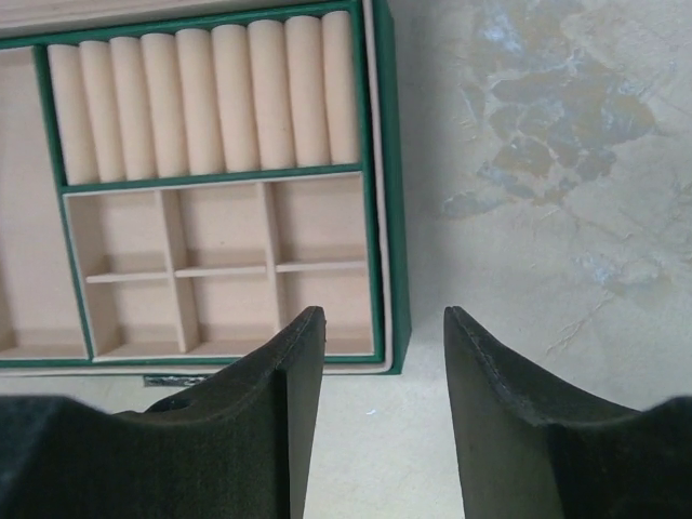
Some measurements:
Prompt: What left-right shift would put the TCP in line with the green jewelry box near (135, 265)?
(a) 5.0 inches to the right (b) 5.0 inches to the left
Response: b

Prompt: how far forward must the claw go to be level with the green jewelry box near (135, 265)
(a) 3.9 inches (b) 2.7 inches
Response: b

